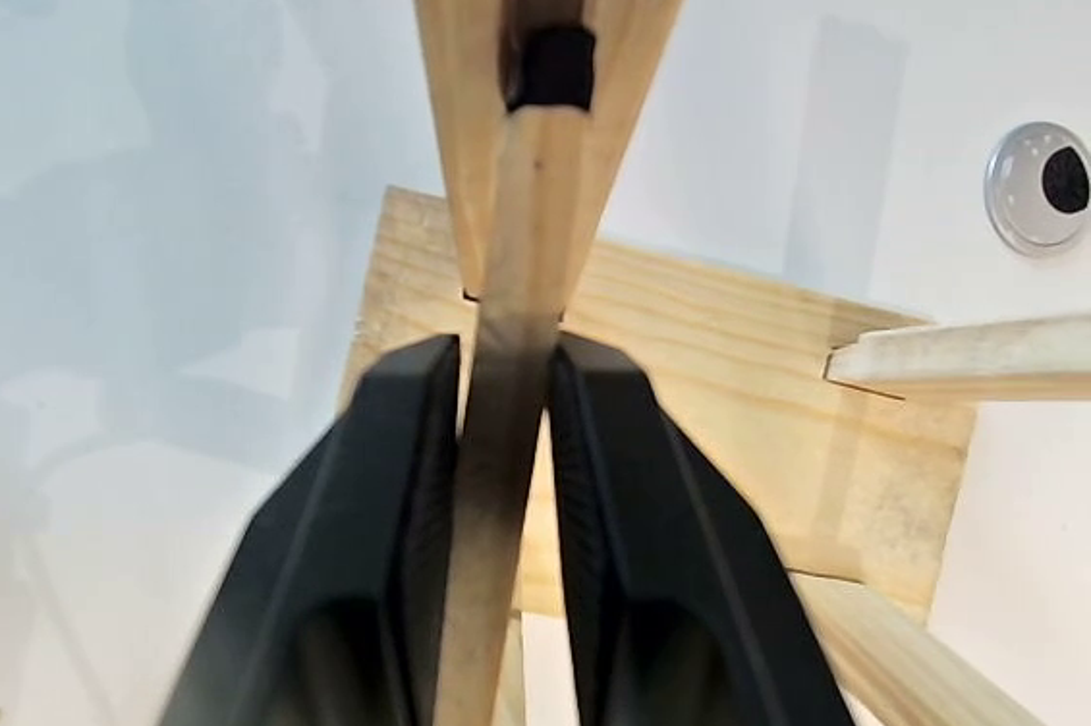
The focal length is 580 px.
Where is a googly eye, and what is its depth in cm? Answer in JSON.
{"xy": [1053, 190], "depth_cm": 25.2}
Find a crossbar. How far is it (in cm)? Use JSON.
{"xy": [504, 381], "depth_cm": 8.9}
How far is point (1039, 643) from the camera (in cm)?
25.4
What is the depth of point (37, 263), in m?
0.197
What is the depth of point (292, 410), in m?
0.211
